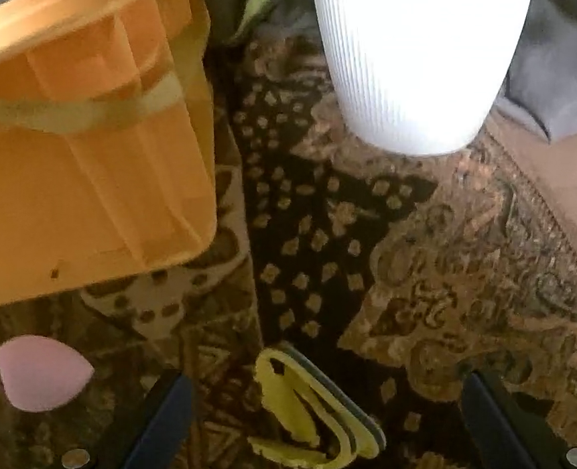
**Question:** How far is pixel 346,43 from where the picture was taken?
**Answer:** 8.6 in.

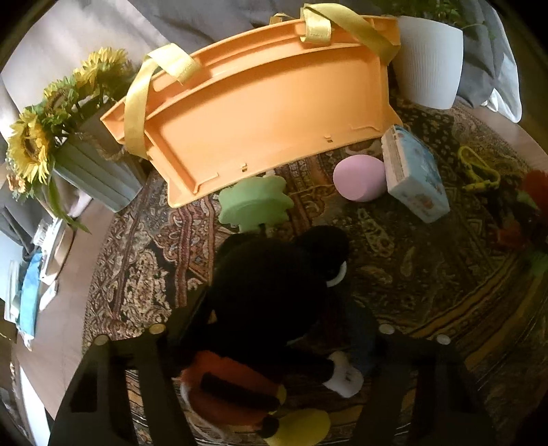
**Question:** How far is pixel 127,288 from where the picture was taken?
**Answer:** 7.4 in.

